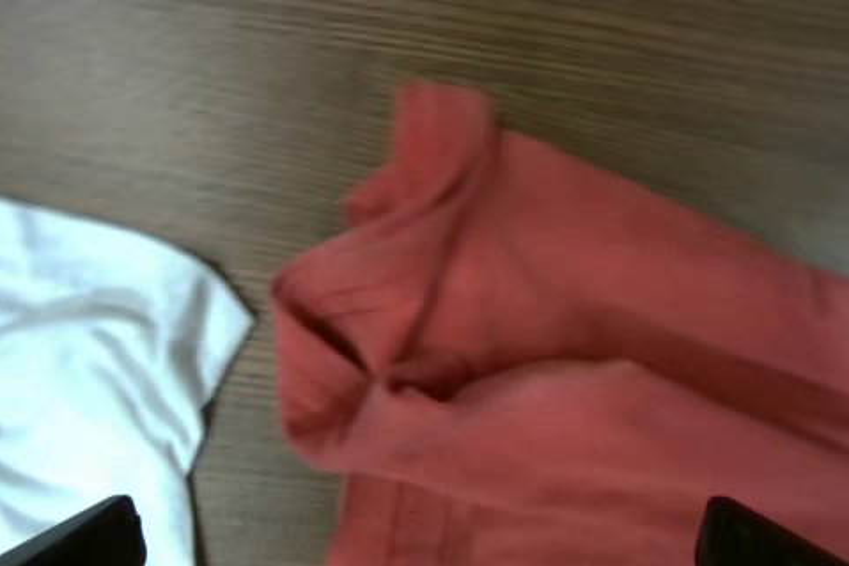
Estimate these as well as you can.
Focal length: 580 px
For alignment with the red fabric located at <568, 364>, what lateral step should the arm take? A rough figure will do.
Right: 4 cm
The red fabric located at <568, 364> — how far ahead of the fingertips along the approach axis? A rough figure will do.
8 cm
